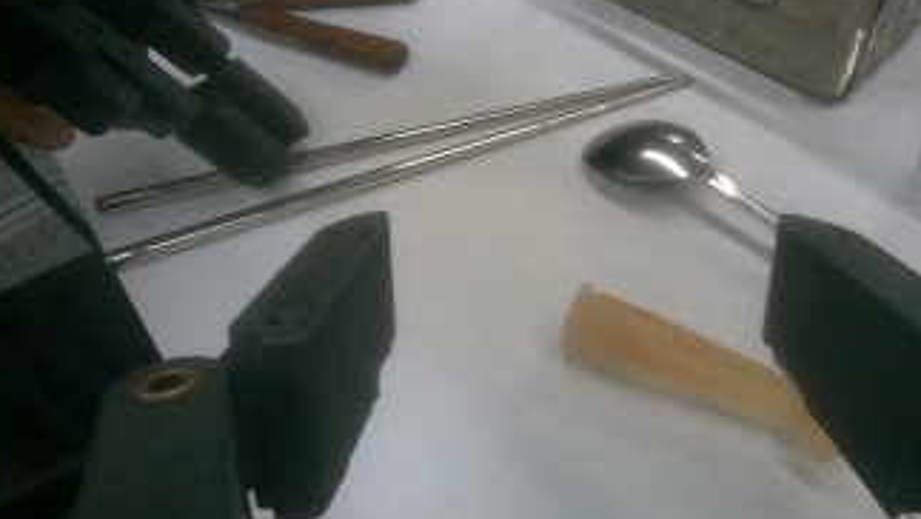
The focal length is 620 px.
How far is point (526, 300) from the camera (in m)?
0.206
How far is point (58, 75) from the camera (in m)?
0.174
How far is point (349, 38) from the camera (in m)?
0.293
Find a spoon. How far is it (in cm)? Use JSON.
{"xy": [648, 152], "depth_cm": 23.1}
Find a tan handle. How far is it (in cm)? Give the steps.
Pixel: (631, 343)
Edge pixels: (695, 397), (718, 345)
Size in the image = √((718 − 695)² + (397 − 345)²) = 57 px
Actual size ≈ 1.6 cm
Distance from the camera = focal length × actual size / size in the image = 620 × 1.6 / 57 = 17.4 cm
